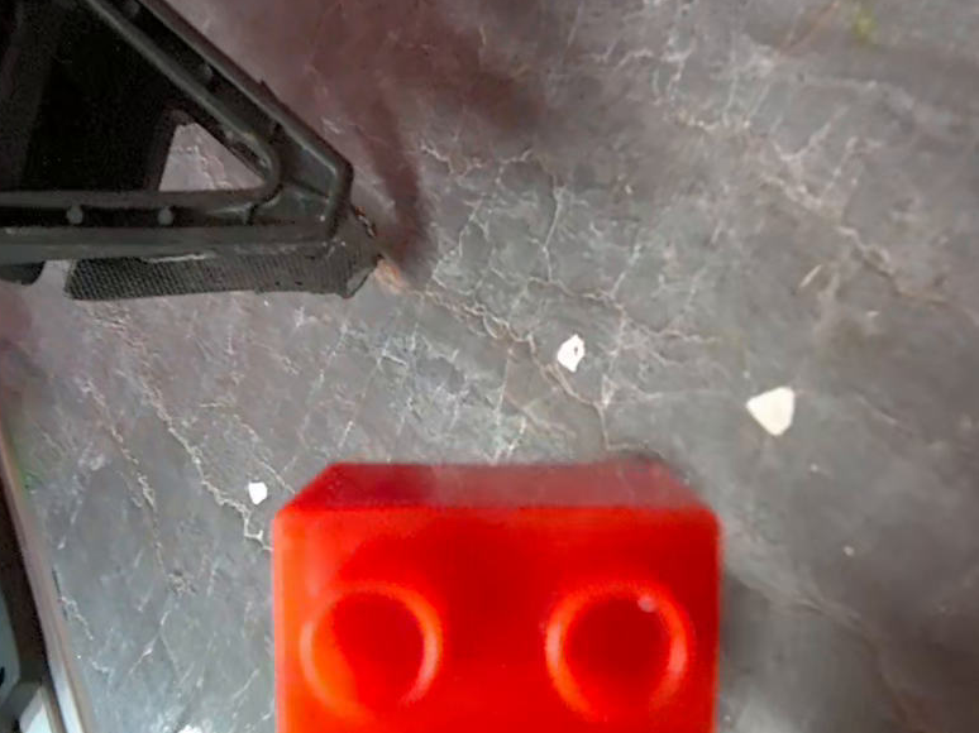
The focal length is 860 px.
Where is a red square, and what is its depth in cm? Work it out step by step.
Pixel: (500, 603)
Opposite edges: (278, 714), (712, 711)
Apparent span = √((712 − 278)² + (714 − 711)²) = 434 px
True span ≈ 3.1 cm
Distance = focal length × true span ÷ apparent span = 860 × 3.1 ÷ 434 = 6.1 cm
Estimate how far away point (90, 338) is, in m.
0.347
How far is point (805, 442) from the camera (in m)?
0.158
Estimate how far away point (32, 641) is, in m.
0.334
